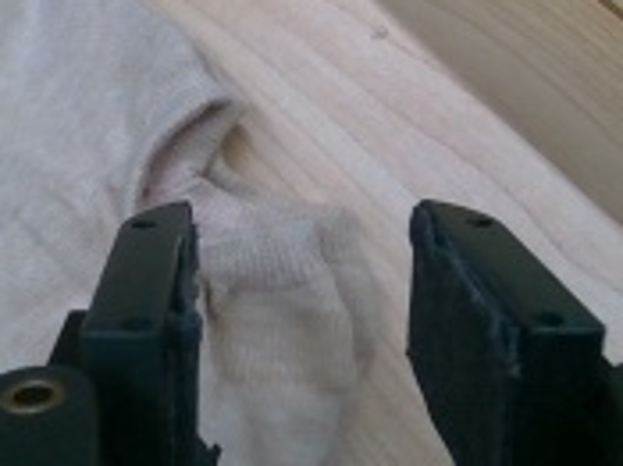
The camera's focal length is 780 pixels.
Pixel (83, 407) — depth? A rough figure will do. Roughly 7 cm.
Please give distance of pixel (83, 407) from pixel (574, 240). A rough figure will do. Roughly 13 cm.
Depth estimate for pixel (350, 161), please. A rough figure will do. Roughly 18 cm.
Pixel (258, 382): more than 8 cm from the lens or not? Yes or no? Yes.
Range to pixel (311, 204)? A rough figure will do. Roughly 17 cm.
